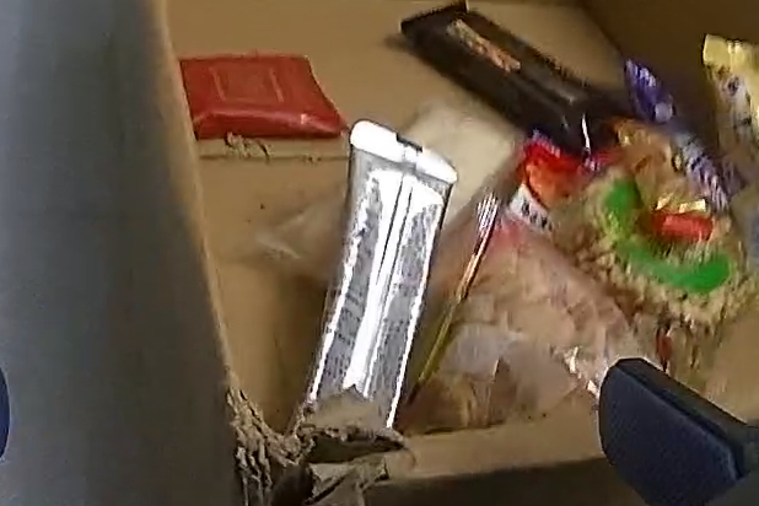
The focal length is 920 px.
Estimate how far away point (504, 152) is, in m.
0.37
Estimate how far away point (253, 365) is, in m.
0.30
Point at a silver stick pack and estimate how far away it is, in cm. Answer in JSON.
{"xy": [377, 285], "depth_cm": 29.0}
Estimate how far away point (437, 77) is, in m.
0.45
